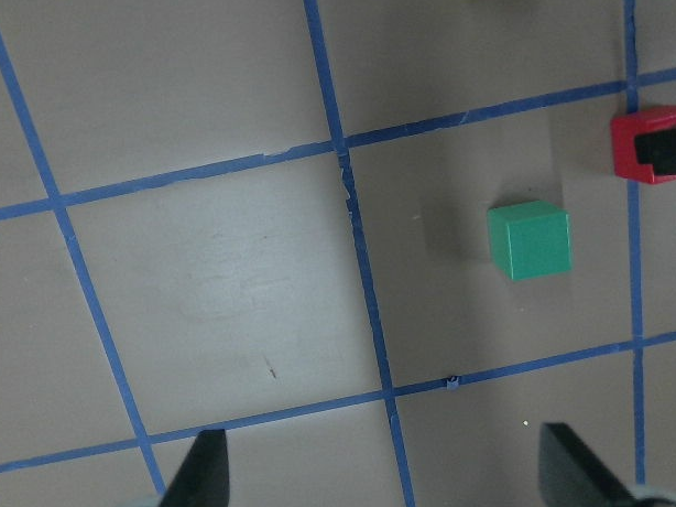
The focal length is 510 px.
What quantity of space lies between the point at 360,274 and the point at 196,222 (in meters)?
0.148

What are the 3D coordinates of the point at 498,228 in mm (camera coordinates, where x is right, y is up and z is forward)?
(131, 20, 417)

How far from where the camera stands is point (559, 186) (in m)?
0.434

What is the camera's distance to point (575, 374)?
1.601ft

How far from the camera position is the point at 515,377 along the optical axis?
1.599ft

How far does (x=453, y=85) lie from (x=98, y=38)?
277 millimetres

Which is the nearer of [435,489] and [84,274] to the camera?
[84,274]

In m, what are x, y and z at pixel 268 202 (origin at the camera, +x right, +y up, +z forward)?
(-0.059, 0.043, 0.430)

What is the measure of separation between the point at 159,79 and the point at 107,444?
13.58 inches

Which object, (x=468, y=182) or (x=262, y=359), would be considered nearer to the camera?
(x=468, y=182)

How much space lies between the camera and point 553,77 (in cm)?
40.7

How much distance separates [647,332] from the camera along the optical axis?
478 millimetres

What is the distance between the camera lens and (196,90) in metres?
0.402

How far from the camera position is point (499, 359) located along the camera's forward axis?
18.93 inches

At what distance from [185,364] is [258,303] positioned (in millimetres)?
91

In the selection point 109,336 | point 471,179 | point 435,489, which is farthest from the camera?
point 435,489

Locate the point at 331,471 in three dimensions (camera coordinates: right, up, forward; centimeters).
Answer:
(-0.6, -21.8, 51.2)

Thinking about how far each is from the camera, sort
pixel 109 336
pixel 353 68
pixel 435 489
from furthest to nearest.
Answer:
pixel 435 489 > pixel 109 336 > pixel 353 68

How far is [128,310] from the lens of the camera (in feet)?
1.489

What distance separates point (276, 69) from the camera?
399mm

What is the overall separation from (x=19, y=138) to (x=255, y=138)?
0.618ft

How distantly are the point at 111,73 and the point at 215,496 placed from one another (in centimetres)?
36.3

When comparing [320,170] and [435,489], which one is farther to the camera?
[435,489]
